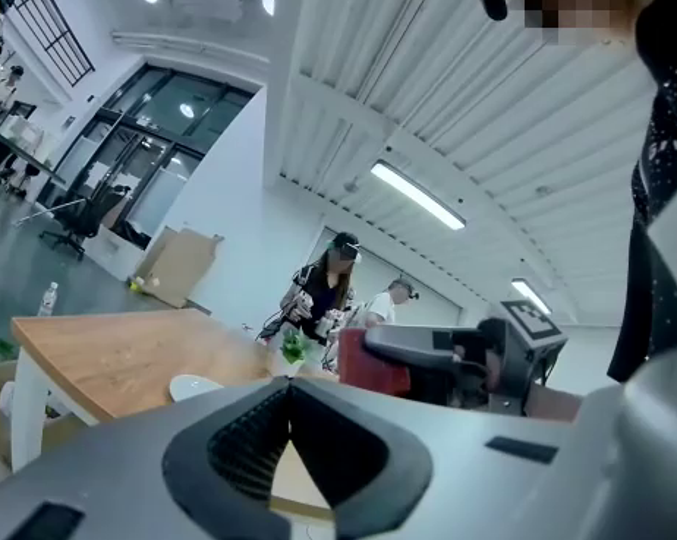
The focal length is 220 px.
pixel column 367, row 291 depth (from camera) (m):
4.05
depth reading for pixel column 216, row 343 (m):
0.75
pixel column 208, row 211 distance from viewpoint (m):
3.16
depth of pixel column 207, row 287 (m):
3.03
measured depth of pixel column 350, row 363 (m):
0.21
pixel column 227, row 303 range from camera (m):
3.11
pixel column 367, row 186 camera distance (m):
3.06
